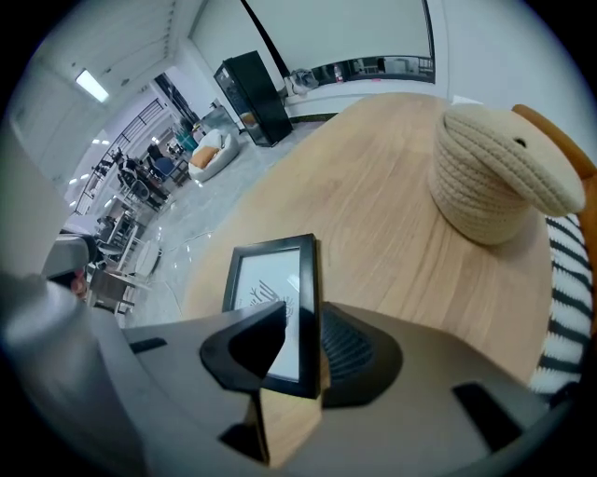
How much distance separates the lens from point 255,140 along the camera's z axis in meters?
1.53

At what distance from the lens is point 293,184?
225mm

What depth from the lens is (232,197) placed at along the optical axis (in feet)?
3.94

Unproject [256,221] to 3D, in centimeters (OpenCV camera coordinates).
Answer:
(-7.1, -2.3, 21.5)

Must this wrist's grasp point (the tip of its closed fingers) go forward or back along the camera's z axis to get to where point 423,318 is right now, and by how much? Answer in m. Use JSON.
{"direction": "back", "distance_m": 0.021}

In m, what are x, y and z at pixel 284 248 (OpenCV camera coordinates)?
(-0.017, 0.013, 0.141)

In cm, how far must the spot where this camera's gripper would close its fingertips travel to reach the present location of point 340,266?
5.8

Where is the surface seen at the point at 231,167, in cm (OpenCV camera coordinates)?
(-91.4, -89.5, 160.7)

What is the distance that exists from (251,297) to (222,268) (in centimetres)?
10.1

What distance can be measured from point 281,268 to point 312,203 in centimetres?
10.1

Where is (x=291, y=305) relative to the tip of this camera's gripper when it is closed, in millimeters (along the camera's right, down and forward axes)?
(-2, 8, 9)

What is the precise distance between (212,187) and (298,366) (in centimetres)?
196.3

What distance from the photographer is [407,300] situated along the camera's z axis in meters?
0.10

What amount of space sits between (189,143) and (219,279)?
5.58 meters

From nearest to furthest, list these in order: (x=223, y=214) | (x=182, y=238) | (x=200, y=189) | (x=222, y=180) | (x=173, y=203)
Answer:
(x=223, y=214) < (x=182, y=238) < (x=222, y=180) < (x=200, y=189) < (x=173, y=203)

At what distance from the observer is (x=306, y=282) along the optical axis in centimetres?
12.0

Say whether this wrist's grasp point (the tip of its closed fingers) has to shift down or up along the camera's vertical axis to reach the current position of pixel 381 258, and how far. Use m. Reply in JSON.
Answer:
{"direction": "up", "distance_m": 0.031}

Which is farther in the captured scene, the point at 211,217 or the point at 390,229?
the point at 211,217

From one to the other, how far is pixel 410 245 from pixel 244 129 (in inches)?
140.76

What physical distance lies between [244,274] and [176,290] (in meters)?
1.34

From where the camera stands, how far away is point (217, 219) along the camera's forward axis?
3.665 feet

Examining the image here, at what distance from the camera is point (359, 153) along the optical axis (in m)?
0.21

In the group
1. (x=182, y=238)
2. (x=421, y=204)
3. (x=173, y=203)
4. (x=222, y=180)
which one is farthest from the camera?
(x=173, y=203)

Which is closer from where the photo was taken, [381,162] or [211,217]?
[381,162]

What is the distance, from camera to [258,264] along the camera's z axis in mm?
139

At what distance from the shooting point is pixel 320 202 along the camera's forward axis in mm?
185

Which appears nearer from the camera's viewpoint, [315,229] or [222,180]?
[315,229]
